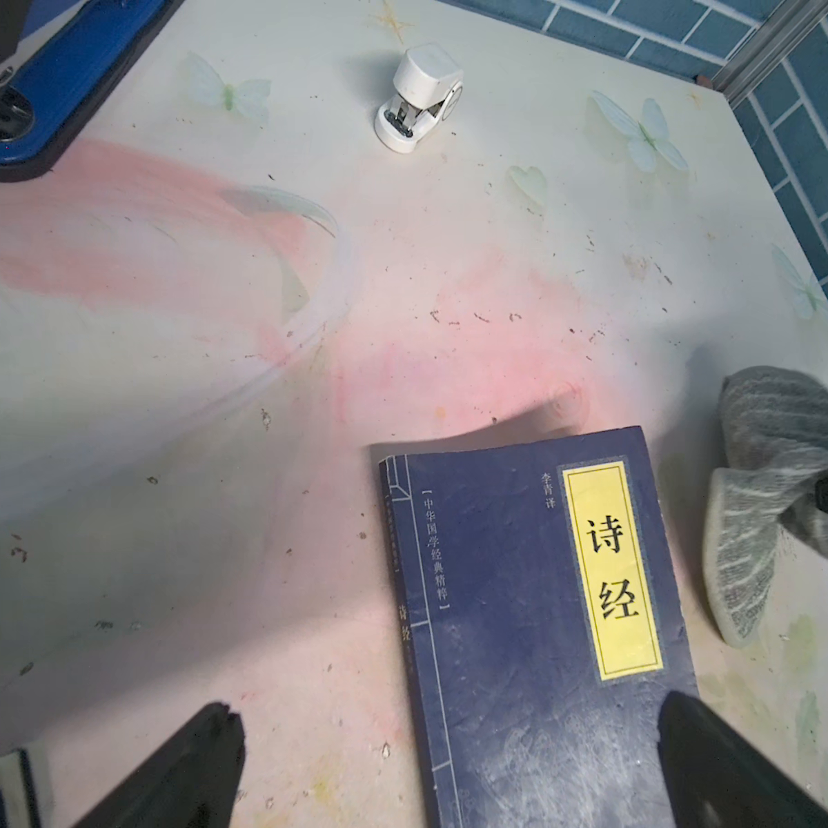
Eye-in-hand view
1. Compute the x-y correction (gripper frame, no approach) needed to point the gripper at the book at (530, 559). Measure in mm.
Right by 36 mm, then down by 49 mm
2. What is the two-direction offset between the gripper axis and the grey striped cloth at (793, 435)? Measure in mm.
Right by 202 mm, then down by 32 mm
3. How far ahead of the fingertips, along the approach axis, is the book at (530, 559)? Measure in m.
0.100 m
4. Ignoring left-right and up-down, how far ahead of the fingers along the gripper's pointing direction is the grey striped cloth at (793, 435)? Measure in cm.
18.3 cm
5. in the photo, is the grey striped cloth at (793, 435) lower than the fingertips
No
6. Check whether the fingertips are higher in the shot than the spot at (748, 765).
Yes
